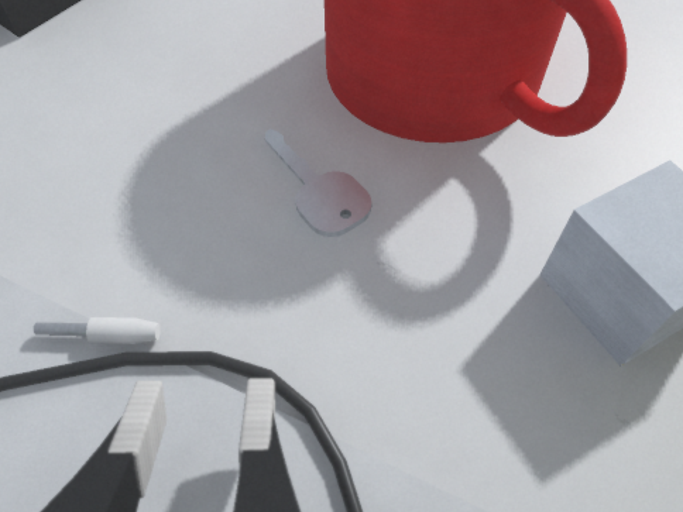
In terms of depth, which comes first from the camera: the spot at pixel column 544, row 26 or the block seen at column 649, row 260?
the block seen at column 649, row 260
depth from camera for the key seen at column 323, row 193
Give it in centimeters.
about 21.4 cm
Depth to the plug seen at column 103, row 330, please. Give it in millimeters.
about 181 mm
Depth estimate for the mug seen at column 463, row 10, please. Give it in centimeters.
about 18.1 cm
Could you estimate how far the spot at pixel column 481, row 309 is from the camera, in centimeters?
about 19.3 cm
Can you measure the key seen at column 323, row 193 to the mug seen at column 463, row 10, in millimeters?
about 75 mm
